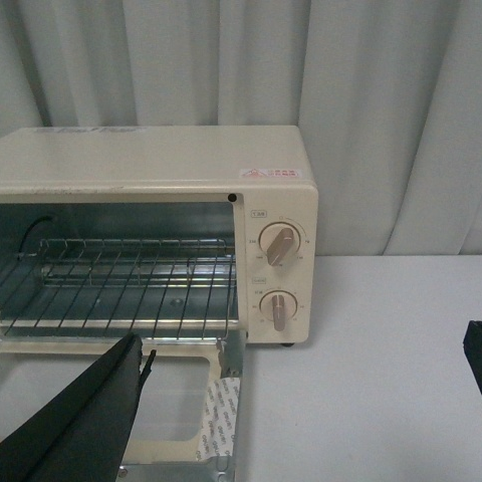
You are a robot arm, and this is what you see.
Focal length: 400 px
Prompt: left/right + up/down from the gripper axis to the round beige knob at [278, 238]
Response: You'd move 11 millimetres to the right and 99 millimetres down.

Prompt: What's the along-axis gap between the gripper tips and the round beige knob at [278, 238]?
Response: Looks like 230 millimetres.

